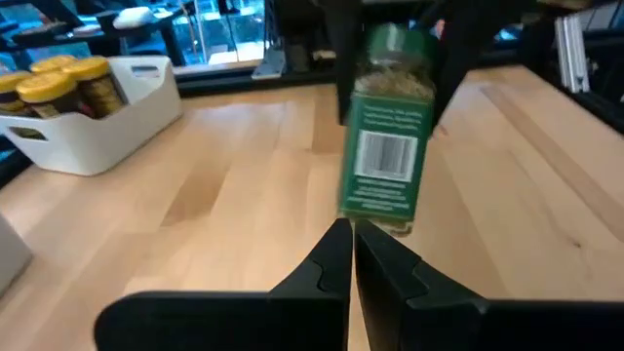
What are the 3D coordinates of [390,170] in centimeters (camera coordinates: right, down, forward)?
(3.8, -0.4, 16.0)

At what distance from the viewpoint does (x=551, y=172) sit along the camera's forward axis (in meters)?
0.292

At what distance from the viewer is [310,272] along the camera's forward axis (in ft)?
0.221

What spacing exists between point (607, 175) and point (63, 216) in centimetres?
52.8

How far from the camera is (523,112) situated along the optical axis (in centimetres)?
37.9

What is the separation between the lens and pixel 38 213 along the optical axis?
0.336 meters

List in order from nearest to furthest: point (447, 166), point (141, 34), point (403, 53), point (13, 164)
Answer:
1. point (403, 53)
2. point (447, 166)
3. point (13, 164)
4. point (141, 34)

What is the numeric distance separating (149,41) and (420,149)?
9.440 ft

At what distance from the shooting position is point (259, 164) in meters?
0.359

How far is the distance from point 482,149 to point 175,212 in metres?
0.322

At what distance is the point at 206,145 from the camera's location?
40.7cm

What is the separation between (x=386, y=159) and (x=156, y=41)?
2831mm

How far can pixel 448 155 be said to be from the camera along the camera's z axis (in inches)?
13.01

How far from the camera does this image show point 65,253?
0.285m

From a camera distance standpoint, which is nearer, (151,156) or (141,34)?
(151,156)

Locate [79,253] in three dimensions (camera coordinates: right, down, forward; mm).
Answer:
(-212, 68, 282)

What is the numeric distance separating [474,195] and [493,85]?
0.243 metres

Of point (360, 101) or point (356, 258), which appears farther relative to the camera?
point (360, 101)

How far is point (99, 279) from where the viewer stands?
0.257 m

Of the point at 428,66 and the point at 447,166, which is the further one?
the point at 447,166

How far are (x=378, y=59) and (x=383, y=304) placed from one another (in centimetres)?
12.5

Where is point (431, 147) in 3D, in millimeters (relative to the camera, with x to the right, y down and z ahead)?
(127, -34, 345)

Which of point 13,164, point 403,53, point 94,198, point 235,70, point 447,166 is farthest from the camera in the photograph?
point 235,70
